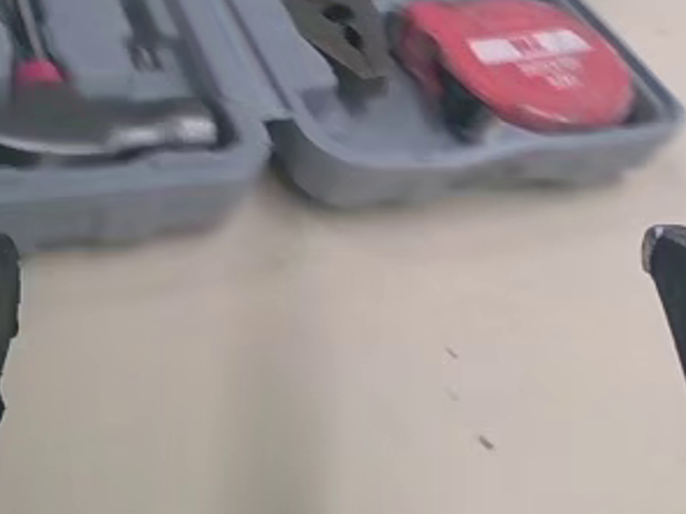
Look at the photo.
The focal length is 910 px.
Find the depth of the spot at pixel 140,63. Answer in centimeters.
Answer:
approximately 22.1 centimeters
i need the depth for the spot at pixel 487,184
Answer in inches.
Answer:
approximately 9.3 inches
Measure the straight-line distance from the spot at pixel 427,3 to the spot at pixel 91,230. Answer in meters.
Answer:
approximately 0.125 meters
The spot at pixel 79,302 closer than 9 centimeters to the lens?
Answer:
no
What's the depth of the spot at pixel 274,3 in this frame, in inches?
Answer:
approximately 9.7 inches
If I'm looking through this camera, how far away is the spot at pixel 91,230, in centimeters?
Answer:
approximately 18.7 centimeters
